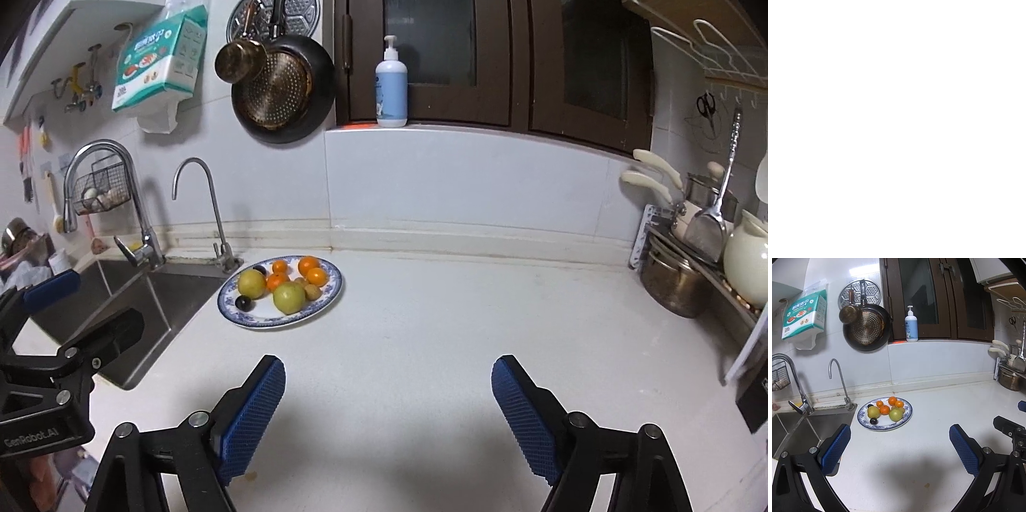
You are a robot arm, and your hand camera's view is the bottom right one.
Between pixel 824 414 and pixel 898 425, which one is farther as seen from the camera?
pixel 824 414

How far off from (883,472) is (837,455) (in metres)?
0.22

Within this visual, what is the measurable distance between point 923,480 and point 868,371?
51.3 cm

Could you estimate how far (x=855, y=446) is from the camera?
1.042 feet

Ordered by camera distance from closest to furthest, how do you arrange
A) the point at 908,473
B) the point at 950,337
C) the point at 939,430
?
the point at 908,473 < the point at 939,430 < the point at 950,337

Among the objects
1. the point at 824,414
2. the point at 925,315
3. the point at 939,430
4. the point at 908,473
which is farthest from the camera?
the point at 925,315

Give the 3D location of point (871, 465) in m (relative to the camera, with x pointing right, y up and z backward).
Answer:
(-0.073, -0.208, -0.254)

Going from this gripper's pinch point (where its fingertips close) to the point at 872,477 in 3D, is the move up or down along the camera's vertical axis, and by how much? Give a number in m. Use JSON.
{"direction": "down", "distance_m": 0.182}

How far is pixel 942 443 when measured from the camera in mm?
301

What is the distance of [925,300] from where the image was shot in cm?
52.9

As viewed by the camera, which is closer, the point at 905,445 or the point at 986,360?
the point at 905,445

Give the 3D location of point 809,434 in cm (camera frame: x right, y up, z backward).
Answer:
(-40.3, -21.7, -39.4)

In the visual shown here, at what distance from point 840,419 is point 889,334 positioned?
1.450 feet

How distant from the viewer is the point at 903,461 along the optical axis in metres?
0.26

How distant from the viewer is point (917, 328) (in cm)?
53.7

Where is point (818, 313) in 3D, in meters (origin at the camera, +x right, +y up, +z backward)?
(-0.347, 0.313, -0.360)

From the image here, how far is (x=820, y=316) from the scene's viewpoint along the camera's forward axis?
0.39 m

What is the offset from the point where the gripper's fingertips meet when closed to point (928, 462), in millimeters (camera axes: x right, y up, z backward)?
(74, -154, -124)

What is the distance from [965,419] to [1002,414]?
0.19 m

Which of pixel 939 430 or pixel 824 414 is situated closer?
pixel 939 430

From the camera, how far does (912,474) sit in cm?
22.5

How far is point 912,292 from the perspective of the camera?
0.51 metres

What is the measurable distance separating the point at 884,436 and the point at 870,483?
0.16 metres

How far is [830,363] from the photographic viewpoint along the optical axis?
0.37 m

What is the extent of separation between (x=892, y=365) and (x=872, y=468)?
457 mm

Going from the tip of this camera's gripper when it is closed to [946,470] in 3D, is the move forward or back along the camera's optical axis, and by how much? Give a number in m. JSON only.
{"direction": "forward", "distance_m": 0.090}

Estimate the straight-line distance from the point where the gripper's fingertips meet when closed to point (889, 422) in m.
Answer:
0.30
